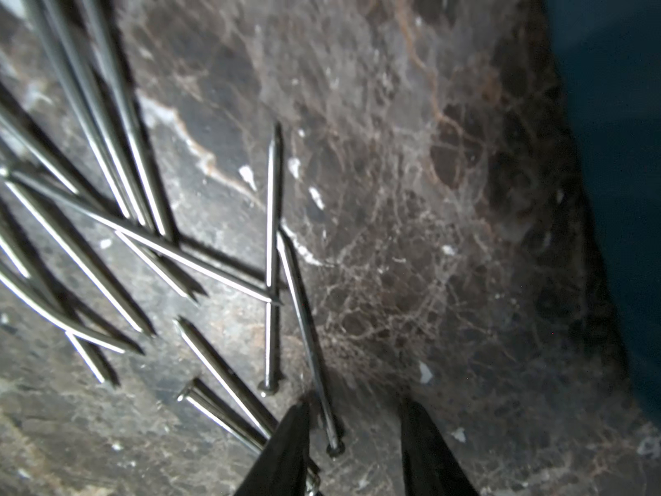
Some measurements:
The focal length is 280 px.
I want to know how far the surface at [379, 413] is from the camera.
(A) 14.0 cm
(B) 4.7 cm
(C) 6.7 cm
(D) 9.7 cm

(D)

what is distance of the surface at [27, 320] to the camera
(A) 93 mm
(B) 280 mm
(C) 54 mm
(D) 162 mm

(A)

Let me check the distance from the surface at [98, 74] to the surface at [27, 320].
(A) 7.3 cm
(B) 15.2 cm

(A)

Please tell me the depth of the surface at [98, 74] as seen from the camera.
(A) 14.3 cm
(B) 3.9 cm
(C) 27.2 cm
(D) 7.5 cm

(D)

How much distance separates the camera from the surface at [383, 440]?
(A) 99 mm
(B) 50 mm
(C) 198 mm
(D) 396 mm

(A)

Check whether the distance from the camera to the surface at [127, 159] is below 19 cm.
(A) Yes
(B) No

(A)

